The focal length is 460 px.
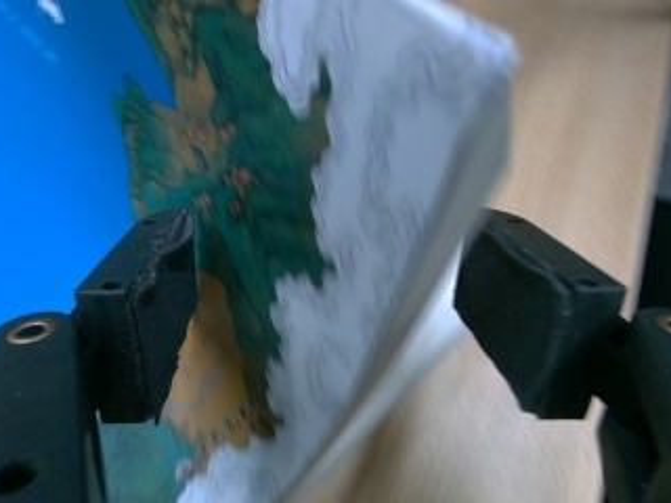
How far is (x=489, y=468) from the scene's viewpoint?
12.8cm

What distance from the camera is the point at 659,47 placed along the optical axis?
213 mm

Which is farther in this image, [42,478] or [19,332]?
[19,332]

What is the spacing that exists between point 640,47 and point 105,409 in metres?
0.252

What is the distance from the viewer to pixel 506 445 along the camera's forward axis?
0.428 ft

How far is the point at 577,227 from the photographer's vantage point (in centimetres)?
16.6

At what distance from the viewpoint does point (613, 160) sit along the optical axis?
18.1 centimetres

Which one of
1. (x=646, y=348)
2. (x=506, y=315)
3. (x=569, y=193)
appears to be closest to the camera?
(x=646, y=348)

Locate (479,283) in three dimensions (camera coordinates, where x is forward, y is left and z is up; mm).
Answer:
(98, -30, -7)

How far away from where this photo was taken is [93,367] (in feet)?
0.228

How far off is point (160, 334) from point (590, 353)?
73 mm

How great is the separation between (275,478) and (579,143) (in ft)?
0.542

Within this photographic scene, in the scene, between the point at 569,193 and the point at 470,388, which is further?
the point at 569,193

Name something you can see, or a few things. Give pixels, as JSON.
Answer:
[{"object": "raised block", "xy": [347, 210]}]

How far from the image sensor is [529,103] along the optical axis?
0.197 metres

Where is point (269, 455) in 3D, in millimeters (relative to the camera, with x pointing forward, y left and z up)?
(128, 19, -58)

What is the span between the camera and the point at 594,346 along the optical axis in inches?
3.02

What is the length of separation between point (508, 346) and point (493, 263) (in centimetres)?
1.6
